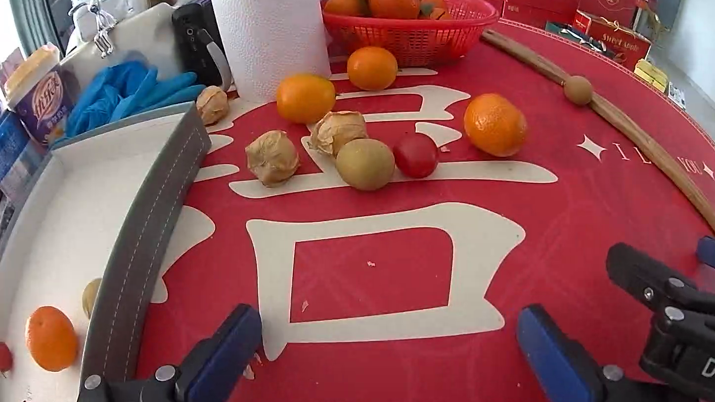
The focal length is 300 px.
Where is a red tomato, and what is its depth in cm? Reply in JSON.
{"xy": [416, 155], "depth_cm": 14.1}
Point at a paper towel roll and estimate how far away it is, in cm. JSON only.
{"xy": [272, 27], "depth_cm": 15.9}
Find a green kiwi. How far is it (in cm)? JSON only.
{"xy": [365, 163], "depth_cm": 13.3}
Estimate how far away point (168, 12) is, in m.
0.160
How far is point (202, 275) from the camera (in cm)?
12.1
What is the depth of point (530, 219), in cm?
13.9
